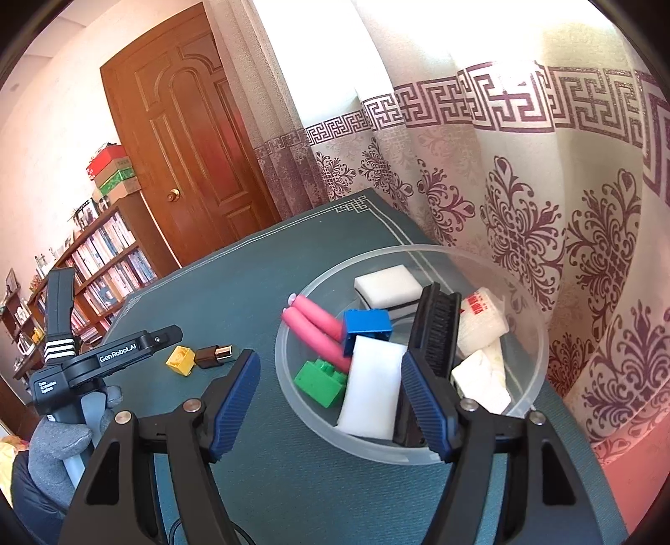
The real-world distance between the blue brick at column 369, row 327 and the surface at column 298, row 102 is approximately 59 cm.
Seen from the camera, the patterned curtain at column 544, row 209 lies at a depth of 12 cm.
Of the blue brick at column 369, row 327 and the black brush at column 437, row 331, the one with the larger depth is the blue brick.
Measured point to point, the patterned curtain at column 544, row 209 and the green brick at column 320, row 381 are 20 cm apart.
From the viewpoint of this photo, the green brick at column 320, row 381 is 17 cm away.
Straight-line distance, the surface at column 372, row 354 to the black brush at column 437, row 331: 4 cm.
